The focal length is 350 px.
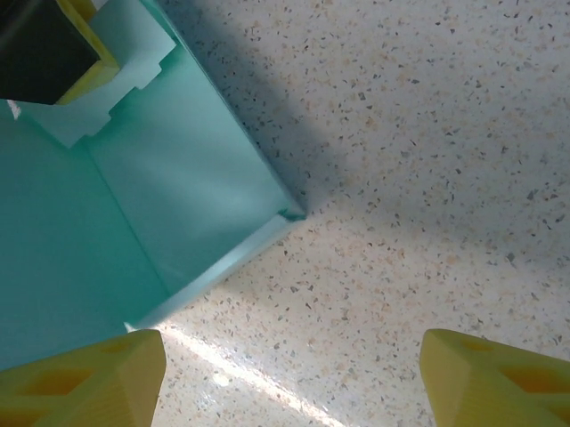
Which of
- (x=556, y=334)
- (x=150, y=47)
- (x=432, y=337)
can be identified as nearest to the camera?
(x=432, y=337)

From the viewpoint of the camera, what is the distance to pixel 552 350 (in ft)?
0.531

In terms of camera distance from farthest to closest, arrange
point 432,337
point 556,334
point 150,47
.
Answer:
point 150,47 > point 556,334 > point 432,337

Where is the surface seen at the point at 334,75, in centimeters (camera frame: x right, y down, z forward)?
(2.7, -8.0, 19.6)

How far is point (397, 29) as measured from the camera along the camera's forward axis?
7.39 inches

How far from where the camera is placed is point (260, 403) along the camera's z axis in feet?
0.653

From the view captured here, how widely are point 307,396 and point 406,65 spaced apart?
188 millimetres

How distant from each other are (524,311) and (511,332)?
12 millimetres

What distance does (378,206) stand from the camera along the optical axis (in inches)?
7.34

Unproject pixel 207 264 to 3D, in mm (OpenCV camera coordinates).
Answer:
(-47, 29, 211)

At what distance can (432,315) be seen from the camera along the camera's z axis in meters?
0.177

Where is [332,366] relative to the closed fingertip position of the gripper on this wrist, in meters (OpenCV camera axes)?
(0.024, 0.047, 0.096)

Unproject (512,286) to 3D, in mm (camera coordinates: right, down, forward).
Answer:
(110, 34, 167)

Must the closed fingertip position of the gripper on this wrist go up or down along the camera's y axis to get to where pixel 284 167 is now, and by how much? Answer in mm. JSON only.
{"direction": "up", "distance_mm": 63}

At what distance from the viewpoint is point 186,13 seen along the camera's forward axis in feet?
0.736

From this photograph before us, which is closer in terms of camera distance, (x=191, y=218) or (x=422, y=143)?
(x=422, y=143)

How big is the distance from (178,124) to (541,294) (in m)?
0.220

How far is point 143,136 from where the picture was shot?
0.744 feet

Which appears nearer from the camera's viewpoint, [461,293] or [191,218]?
[461,293]

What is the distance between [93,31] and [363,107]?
14.6 centimetres

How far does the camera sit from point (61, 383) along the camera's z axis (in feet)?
0.240

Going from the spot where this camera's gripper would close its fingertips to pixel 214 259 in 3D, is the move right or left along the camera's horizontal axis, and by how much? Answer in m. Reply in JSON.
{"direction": "left", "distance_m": 0.045}

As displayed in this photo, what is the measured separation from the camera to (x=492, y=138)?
0.567 ft

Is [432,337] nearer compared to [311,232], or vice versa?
[432,337]

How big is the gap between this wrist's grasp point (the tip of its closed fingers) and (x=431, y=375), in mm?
36

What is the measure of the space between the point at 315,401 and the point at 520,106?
0.611 ft

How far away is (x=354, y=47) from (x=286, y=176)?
0.267ft
